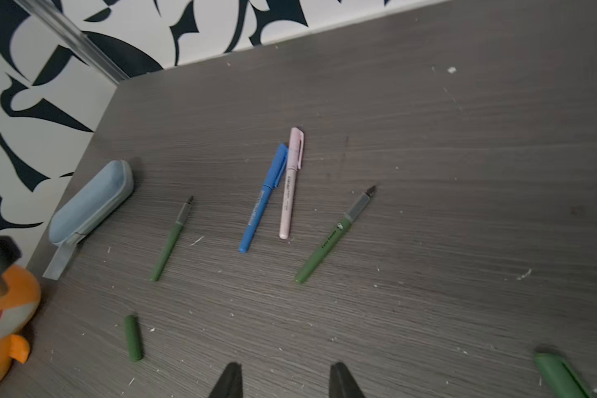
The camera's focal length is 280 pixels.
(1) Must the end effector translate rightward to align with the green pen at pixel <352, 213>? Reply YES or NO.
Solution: YES.
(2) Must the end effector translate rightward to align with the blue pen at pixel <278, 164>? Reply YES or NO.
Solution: NO.
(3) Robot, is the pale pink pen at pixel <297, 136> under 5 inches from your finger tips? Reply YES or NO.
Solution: NO.
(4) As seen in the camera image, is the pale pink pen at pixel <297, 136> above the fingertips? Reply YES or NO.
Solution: YES.
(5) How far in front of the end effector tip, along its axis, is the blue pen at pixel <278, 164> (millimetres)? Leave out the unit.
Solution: 280
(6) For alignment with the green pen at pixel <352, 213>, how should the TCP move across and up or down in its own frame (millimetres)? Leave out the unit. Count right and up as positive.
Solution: [62, -37]
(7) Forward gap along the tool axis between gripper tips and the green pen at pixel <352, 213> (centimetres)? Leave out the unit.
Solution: 19.6
